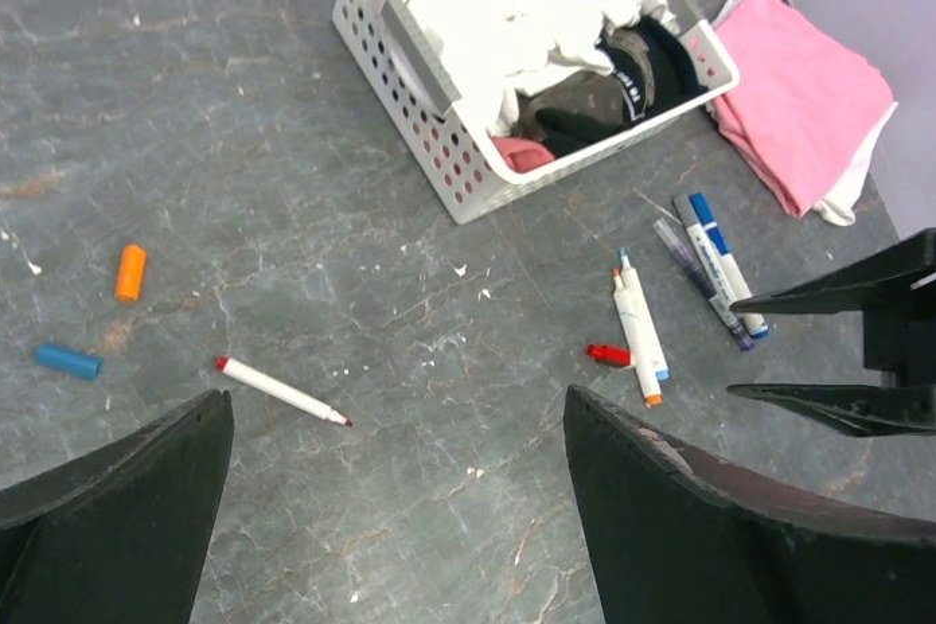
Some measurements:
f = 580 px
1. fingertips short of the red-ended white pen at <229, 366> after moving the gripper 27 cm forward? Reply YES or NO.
NO
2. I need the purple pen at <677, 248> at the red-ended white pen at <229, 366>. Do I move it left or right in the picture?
left
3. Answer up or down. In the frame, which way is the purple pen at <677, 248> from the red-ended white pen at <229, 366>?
up
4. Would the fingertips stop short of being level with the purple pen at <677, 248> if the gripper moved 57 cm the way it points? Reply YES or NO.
NO
